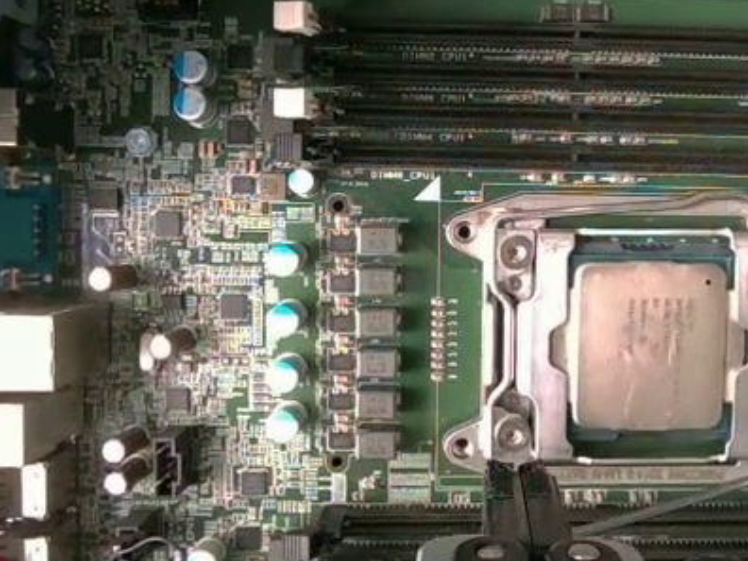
### Suppose the lens faces north horizontally: is the cpu @ (645, 340) more to the east or west of the image centre?
east

### If you swept your gaze across the photo from one side edge to the other, which edge, right or left, should you start from to reach the green motherboard @ (221, 293) as late as possible?
right

